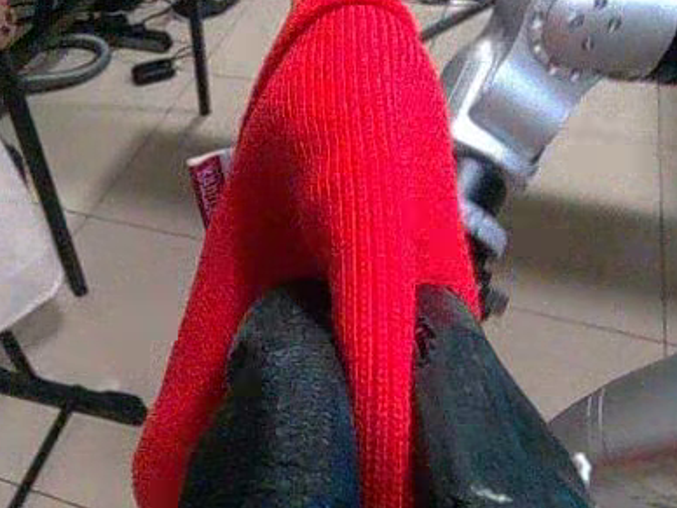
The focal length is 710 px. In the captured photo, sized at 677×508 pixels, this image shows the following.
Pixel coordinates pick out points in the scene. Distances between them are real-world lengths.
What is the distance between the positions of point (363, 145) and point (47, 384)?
1025 millimetres

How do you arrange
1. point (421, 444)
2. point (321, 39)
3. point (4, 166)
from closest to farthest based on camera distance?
point (421, 444), point (321, 39), point (4, 166)

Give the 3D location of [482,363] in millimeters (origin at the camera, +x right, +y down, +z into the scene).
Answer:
(14, 10, 68)

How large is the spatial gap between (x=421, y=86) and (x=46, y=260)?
867 mm

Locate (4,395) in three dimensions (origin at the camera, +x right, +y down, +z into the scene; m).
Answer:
(-0.486, 0.206, 1.002)

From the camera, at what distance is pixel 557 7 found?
12.27 inches

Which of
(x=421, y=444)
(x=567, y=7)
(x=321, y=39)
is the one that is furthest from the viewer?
(x=567, y=7)

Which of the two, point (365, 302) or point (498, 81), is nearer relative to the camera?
point (365, 302)

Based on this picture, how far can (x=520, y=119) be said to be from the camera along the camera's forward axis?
0.330 meters

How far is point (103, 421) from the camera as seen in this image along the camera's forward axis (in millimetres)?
990

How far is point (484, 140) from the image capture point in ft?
1.081

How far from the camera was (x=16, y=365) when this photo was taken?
0.955 metres

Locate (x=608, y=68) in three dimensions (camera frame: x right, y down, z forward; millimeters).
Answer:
(122, -83, 328)

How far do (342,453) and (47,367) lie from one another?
1090mm

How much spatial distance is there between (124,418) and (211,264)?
95.0cm

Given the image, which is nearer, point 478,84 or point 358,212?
point 358,212

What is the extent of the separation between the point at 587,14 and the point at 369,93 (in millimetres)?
268

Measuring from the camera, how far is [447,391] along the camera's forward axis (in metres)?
0.063

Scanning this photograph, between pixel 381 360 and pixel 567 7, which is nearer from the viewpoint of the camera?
pixel 381 360

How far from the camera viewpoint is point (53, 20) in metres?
0.909

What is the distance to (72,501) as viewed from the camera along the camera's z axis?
3.009ft

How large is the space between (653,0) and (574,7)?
0.034 meters

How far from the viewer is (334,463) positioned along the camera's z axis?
56 mm
